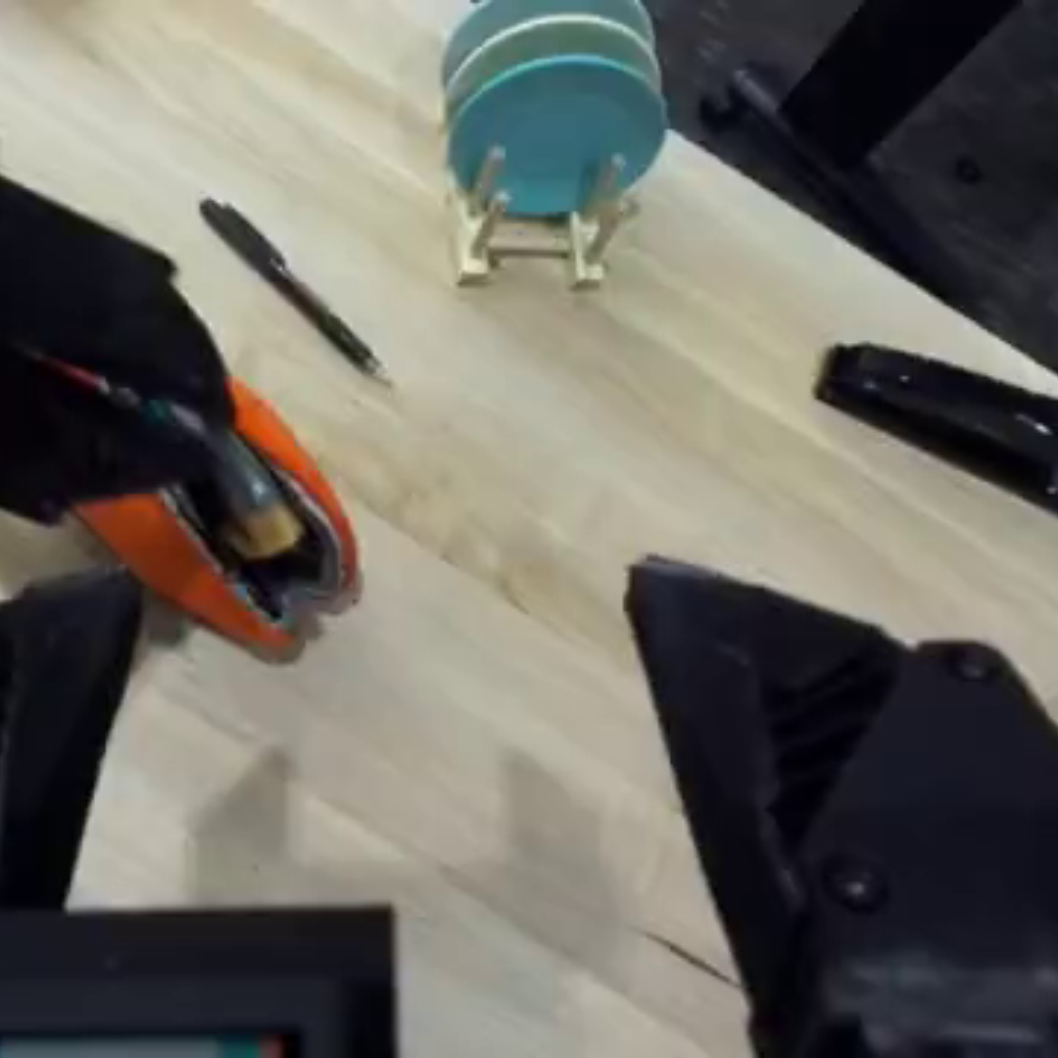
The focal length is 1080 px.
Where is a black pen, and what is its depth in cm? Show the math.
Location: (292, 286)
Edge pixels: (204, 198), (389, 383)
Apparent size = √((389 - 204)² + (383 - 198)²) = 262 px
Actual size ≈ 14.4 cm
Depth = focal length × actual size / apparent size = 1080 × 14.4 / 262 = 59.4 cm
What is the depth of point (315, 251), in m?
0.60
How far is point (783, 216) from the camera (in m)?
0.66
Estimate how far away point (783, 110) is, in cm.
160.8
